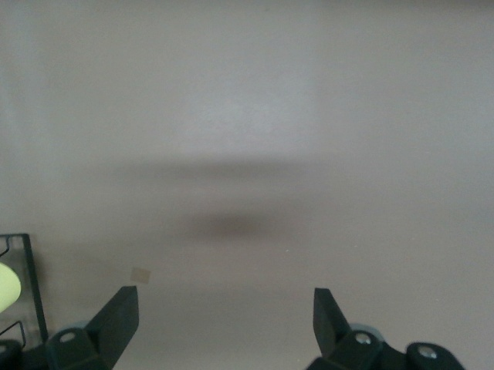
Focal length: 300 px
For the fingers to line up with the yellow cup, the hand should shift 30.2 centimeters left.
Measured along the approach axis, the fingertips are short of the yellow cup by 22.0 centimeters.
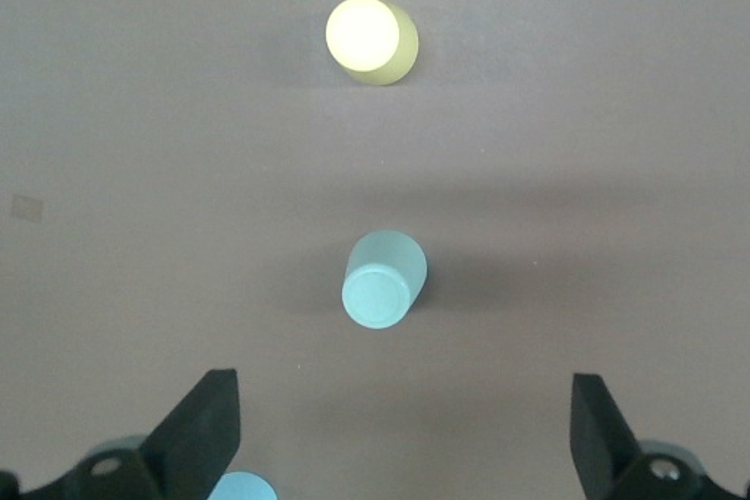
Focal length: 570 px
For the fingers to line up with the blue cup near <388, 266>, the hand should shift 3.6 centimeters left.
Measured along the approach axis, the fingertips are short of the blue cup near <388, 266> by 29.8 centimeters.
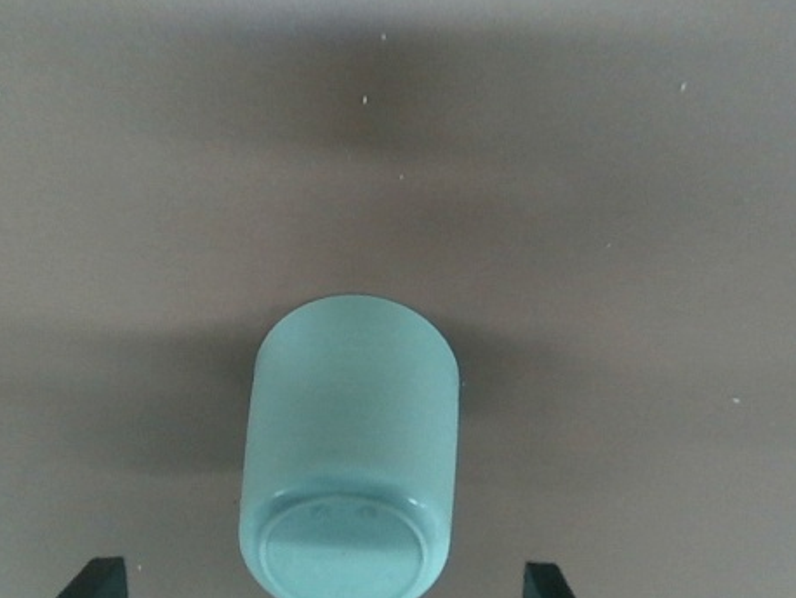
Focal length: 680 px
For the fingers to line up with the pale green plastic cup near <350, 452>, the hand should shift 0.4 centimeters right.
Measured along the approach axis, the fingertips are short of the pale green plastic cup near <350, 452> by 1.4 centimeters.
